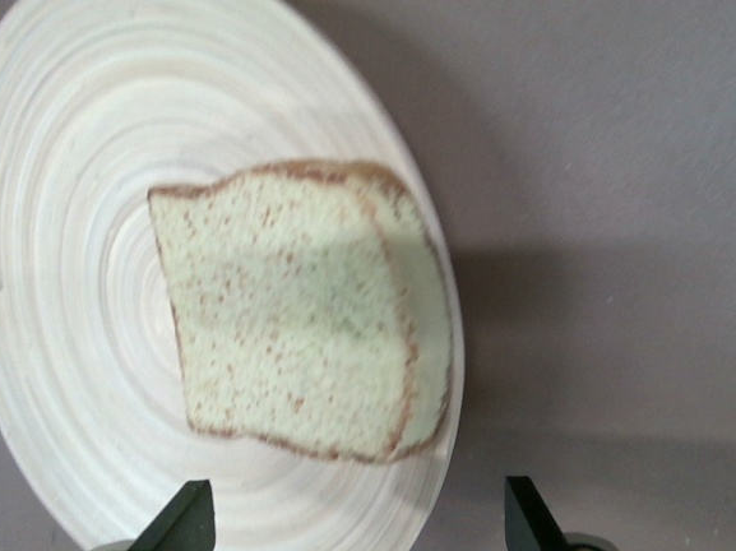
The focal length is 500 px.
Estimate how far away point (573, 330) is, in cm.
17.7
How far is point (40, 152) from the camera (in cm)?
25.2
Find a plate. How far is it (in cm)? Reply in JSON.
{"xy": [112, 98], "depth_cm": 23.3}
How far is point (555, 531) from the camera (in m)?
0.12
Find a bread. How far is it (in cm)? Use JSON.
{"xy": [302, 271], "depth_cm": 18.4}
